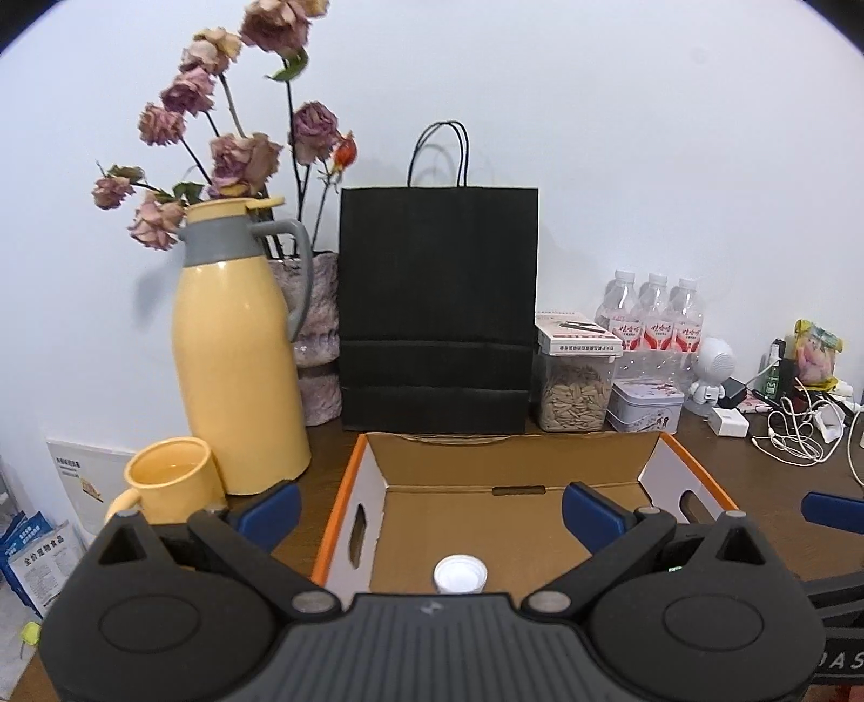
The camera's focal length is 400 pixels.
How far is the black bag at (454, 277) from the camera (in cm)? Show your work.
True size ~ 24.5 cm
Edges: (339, 275), (535, 279)
Size in the image = sqrt((535 - 339)**2 + (279 - 275)**2) = 196 px
Depth = focal length * true size / size in the image = 400 * 24.5 / 196 = 50.0 cm
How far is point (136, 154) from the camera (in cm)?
49.4
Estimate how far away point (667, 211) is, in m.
0.527
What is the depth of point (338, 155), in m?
0.326
